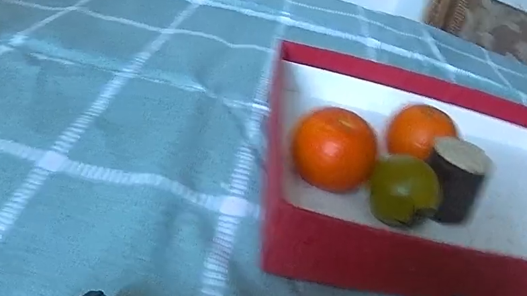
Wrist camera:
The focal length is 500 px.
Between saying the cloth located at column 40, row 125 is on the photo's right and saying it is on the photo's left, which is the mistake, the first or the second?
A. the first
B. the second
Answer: A
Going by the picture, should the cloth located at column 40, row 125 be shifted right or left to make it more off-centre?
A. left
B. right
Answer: A
